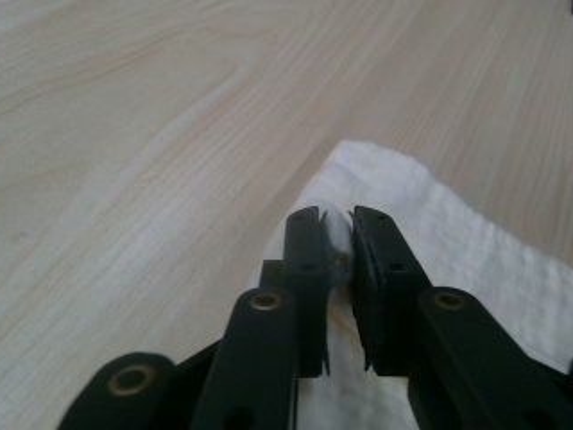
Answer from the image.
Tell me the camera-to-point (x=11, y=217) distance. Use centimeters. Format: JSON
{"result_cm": 11.2}

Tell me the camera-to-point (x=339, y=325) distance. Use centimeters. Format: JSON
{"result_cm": 9.9}

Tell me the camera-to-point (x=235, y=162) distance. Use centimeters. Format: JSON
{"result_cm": 14.4}

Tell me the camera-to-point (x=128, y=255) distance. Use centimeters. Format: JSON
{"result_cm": 11.7}

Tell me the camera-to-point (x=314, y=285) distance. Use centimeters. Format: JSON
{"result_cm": 7.8}

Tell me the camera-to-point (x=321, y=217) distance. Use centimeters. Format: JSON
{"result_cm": 11.4}

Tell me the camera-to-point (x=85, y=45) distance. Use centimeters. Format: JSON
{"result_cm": 14.4}

